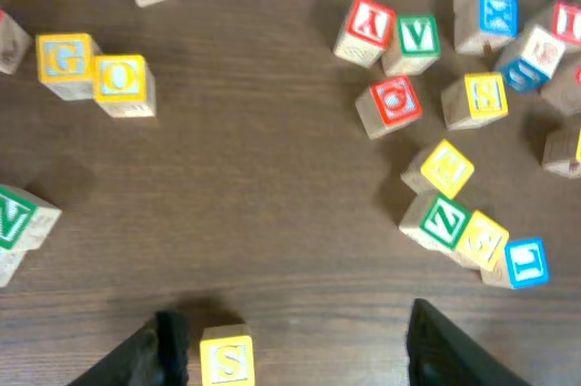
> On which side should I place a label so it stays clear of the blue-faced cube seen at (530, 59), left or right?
Left.
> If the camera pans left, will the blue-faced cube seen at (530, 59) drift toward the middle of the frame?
No.
